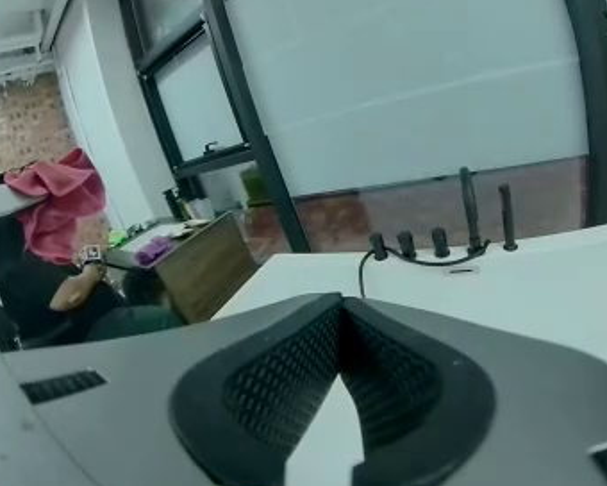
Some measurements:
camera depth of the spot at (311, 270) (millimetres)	998
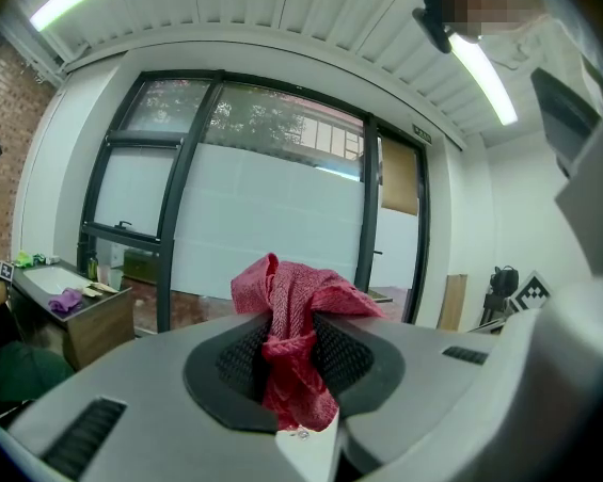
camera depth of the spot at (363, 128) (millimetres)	1484
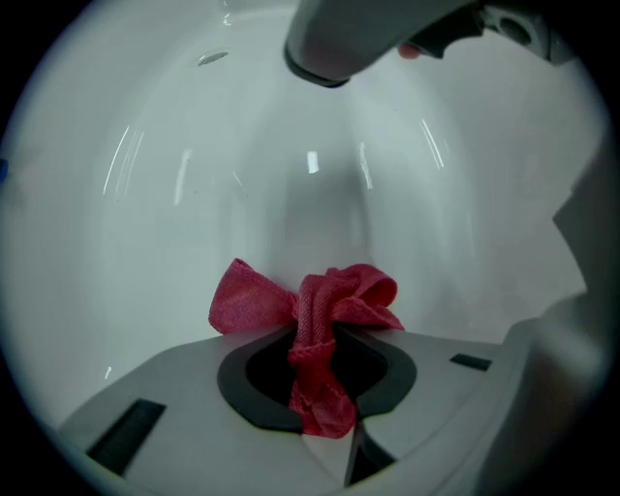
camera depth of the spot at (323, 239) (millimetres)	120
